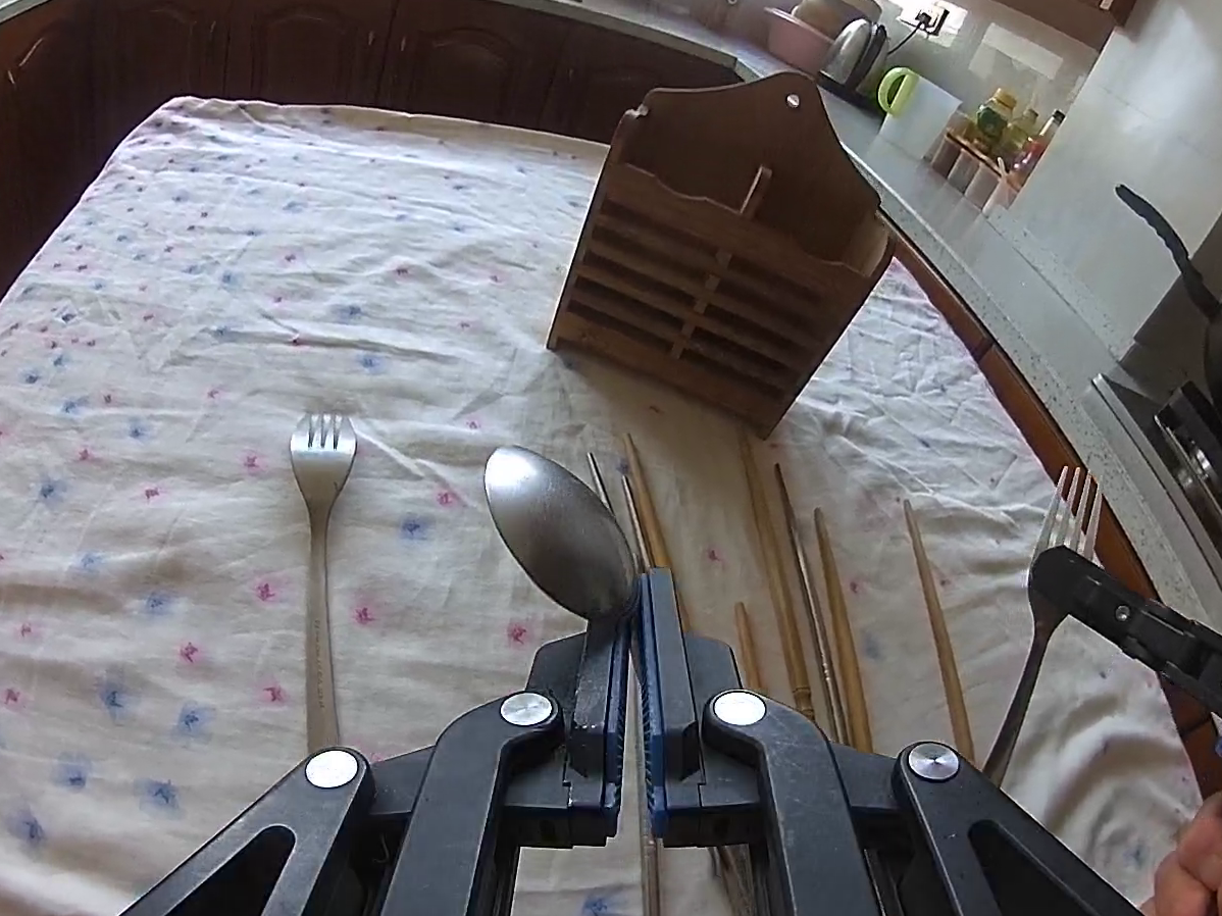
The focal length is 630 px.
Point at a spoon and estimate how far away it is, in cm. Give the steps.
Position in the image: (556, 528)
Edges: (490, 455), (627, 608)
Span in the image = sqrt((627 - 490)^2 + (608 - 455)^2) = 205 px
Physical span ≈ 3.7 cm
Distance = focal length * physical span / span in the image = 630 * 3.7 / 205 = 11.4 cm
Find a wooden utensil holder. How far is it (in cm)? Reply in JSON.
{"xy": [732, 243], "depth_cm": 29.0}
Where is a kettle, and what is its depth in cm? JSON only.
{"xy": [857, 49], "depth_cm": 122.5}
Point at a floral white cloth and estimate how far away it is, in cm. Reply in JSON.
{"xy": [137, 523], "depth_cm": 18.9}
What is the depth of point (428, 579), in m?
0.229
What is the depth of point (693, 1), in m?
1.379
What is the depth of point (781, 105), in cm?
29.9
